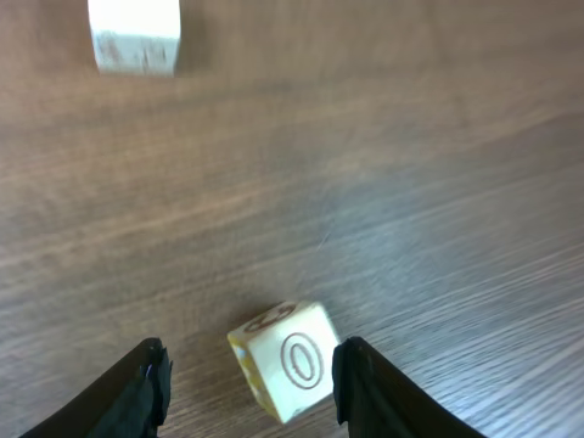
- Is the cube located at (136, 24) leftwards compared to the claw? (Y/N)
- Y
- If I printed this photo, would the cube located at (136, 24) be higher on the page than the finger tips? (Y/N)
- Y.
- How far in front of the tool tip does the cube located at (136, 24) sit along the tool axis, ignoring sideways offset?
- 8.2 cm.
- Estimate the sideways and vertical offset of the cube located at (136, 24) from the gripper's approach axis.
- 4.1 cm left, 7.3 cm up.
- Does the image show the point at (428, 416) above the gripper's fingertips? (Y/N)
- N.
